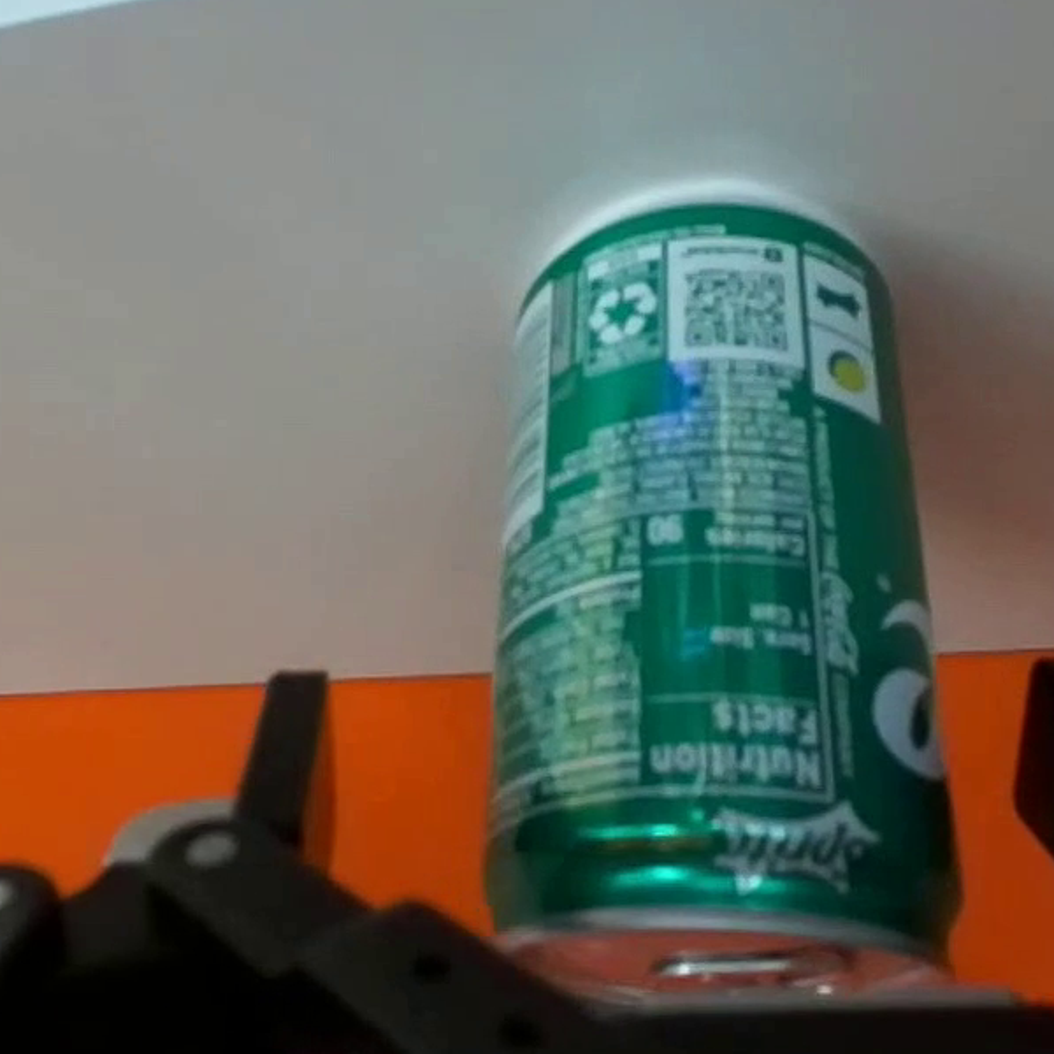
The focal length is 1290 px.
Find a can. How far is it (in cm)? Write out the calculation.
Pixel: (705, 568)
Endpoints: (499, 596), (928, 596)
Size in pixels = 928 - 499 = 429 px
Actual size ≈ 5.5 cm
Distance = focal length × actual size / size in pixels = 1290 × 5.5 / 429 = 16.5 cm
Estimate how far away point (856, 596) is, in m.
0.16
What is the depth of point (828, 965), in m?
0.14
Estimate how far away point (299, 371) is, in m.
0.23
